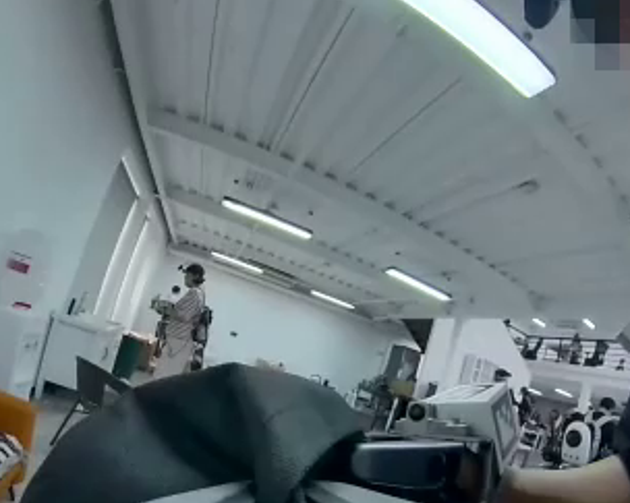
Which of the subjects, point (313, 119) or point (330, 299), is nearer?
point (313, 119)

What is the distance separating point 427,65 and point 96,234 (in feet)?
10.630

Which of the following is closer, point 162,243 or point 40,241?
point 40,241

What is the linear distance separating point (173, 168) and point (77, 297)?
6.423 ft

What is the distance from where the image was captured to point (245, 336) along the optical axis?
5.264m

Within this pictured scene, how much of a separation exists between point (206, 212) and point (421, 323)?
13.311 feet

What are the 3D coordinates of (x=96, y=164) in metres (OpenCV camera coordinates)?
(-1.680, -0.769, 2.165)

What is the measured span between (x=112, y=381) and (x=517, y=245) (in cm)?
368.0

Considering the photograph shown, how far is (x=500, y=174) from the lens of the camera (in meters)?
2.252

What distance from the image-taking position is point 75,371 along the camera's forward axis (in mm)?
1929

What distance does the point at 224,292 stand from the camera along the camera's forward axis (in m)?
5.342

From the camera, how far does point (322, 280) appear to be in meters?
5.412

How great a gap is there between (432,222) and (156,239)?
4105 mm

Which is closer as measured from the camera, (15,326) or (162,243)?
(15,326)

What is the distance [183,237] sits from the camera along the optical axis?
5072 mm

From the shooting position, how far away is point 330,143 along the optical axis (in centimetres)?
258.3

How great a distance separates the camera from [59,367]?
6.180 ft

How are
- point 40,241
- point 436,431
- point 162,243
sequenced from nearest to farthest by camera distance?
point 436,431 < point 40,241 < point 162,243

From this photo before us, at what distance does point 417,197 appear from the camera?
2934mm

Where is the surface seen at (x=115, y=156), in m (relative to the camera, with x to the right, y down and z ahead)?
(-1.717, -0.921, 2.479)

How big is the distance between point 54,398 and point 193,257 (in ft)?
11.236

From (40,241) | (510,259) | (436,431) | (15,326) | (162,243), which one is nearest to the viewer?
(436,431)

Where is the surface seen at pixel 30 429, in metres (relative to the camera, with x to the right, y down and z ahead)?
(-1.122, 0.643, 0.792)
